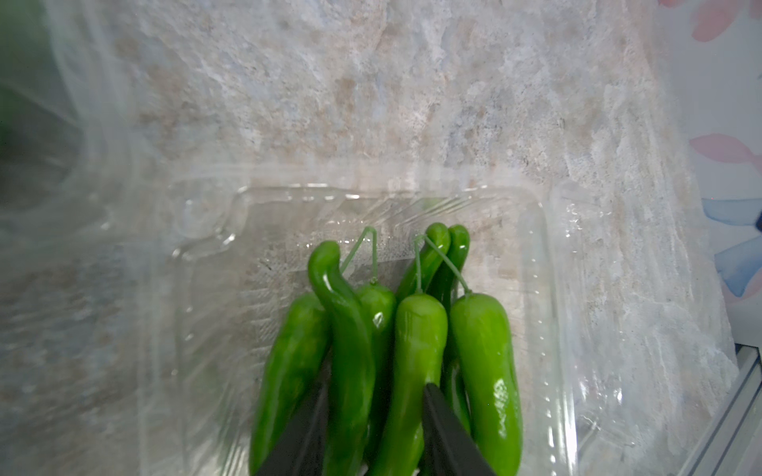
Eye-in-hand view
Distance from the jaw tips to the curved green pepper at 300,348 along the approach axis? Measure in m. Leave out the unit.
0.006
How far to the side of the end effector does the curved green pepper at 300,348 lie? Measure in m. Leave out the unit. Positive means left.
0.027
